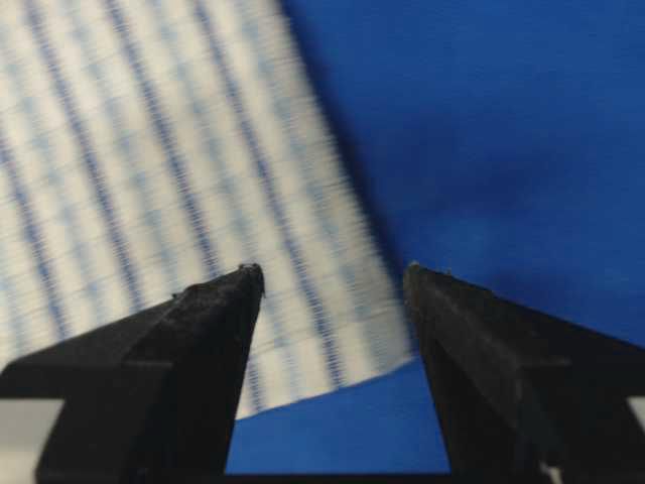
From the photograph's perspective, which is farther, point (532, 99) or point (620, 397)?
point (532, 99)

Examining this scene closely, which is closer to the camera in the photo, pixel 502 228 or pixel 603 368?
pixel 603 368

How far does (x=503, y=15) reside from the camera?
0.649 ft

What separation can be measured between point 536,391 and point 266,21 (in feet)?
0.543

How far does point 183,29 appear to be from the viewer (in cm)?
21.4

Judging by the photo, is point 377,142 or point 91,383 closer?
point 91,383

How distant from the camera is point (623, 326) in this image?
0.192 meters

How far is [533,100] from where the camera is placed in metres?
0.196

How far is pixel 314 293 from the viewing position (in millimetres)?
207

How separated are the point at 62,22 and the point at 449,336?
177 millimetres

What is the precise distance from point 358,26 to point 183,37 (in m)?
0.057

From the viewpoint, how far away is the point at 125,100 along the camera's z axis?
8.54 inches

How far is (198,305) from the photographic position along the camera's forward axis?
0.117m

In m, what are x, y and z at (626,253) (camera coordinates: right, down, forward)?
(0.090, 0.001, 0.192)

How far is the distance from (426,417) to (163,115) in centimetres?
12.8

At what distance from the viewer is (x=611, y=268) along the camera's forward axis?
19.3 cm

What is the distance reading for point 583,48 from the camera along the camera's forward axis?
193 mm

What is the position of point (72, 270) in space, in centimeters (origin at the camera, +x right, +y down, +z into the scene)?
(-8.3, 0.6, 21.9)

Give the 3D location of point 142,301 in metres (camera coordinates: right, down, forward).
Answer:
(-0.058, 0.016, 0.215)

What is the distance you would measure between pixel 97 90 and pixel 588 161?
0.158 metres

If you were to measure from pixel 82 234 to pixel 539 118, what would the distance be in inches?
5.93
